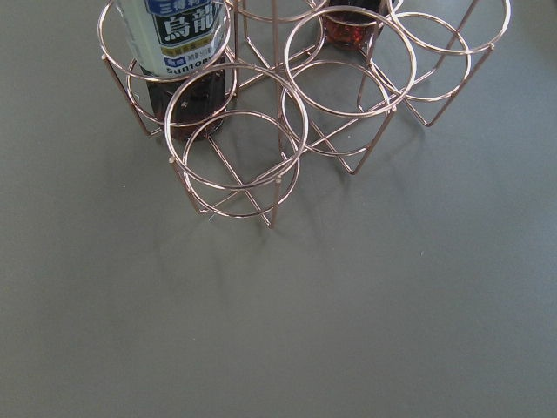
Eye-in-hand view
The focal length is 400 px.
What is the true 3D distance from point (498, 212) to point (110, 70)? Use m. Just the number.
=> 0.339
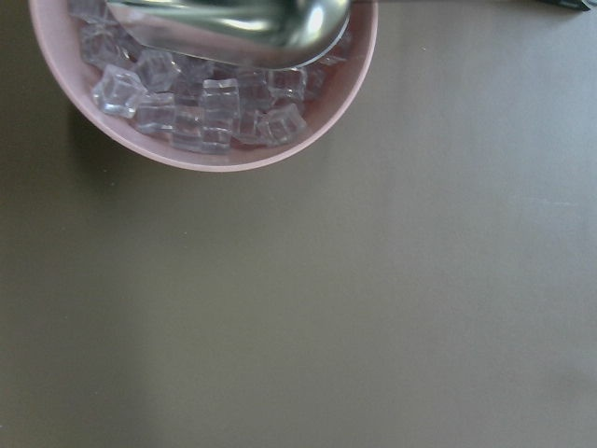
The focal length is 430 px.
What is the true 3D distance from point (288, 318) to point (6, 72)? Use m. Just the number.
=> 0.286
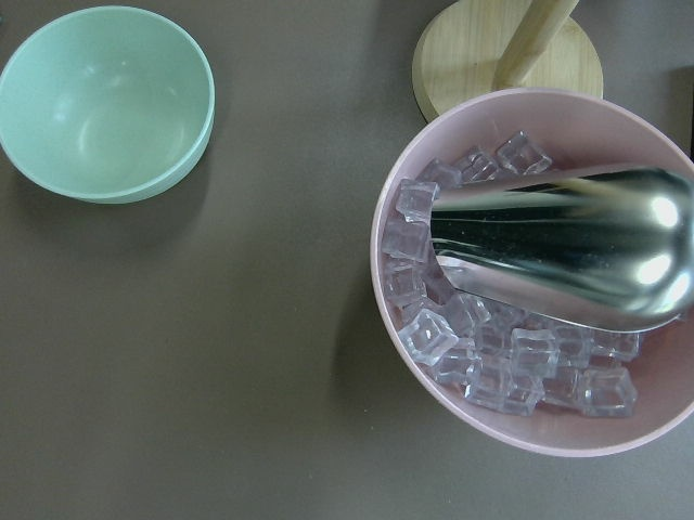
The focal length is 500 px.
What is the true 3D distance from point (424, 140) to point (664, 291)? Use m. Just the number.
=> 0.145
